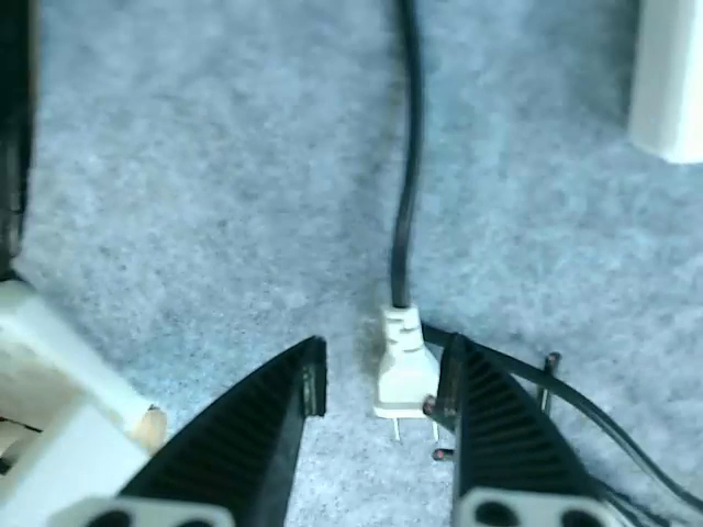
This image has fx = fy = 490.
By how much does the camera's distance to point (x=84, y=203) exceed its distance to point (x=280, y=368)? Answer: 2.6 centimetres.
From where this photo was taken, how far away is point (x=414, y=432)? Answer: 16.8 centimetres.
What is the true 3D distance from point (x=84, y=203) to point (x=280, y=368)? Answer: 7.6 centimetres.
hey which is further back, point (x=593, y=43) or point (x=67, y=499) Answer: Point (x=67, y=499).
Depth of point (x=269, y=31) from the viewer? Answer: 11.6 centimetres.
